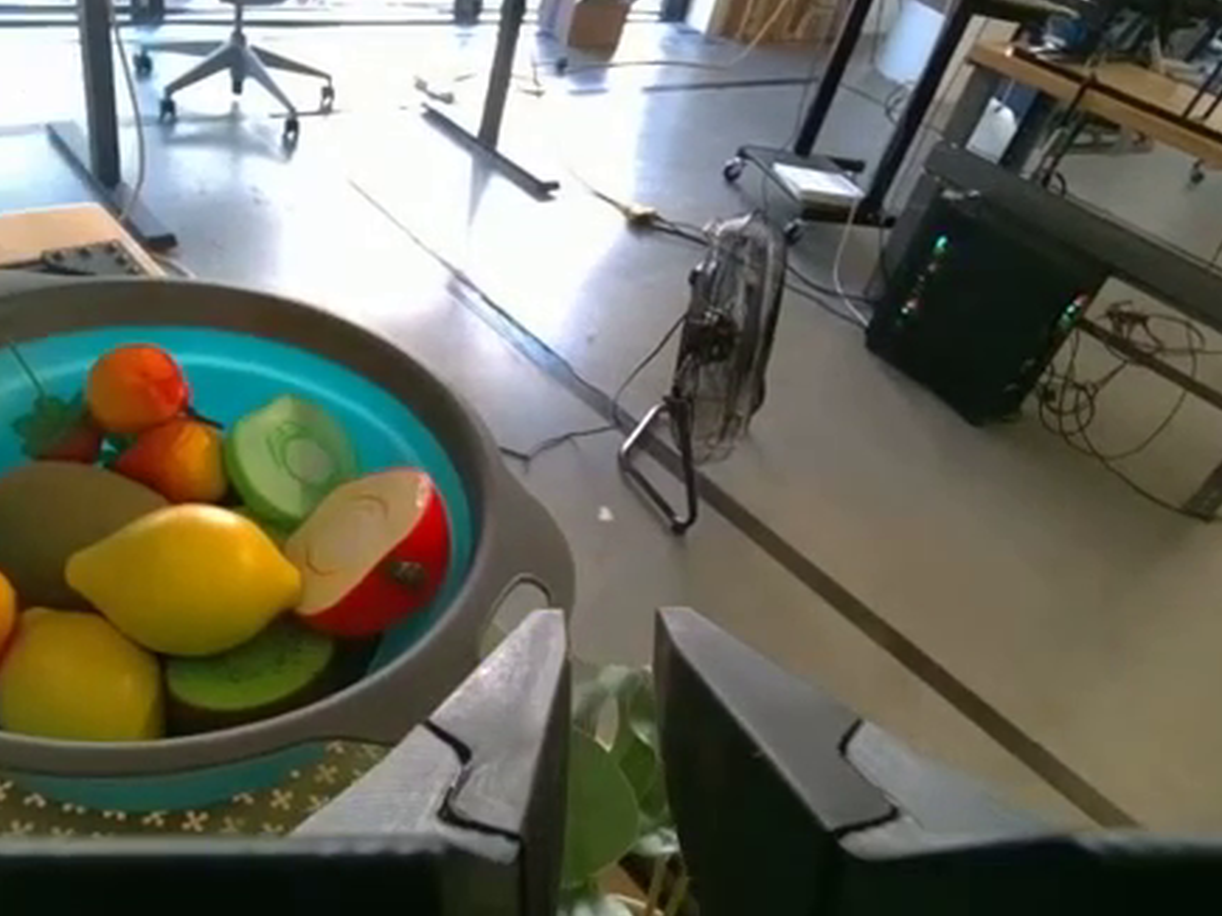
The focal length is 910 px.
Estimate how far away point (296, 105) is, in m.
3.32
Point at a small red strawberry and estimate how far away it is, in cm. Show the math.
Location: (60, 436)
Edges: (15, 428), (96, 428)
Size in pixels = 96 − 15 = 81 px
True size ≈ 2.5 cm
Distance from the camera = focal length × true size ÷ size in pixels = 910 × 2.5 ÷ 81 = 28.1 cm
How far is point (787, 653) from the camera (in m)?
1.77
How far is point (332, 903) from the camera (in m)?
0.04
